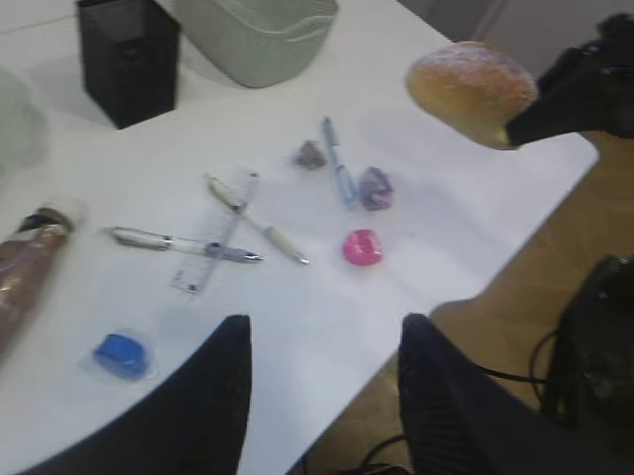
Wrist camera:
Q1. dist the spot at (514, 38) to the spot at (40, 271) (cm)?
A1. The distance is about 155.5 cm.

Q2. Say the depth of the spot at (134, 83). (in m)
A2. Roughly 0.497 m.

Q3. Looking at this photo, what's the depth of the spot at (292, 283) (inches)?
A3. It's roughly 18.6 in from the lens.

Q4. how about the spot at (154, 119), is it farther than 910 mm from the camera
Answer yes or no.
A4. No.

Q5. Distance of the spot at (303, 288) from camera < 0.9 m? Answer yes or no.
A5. Yes.

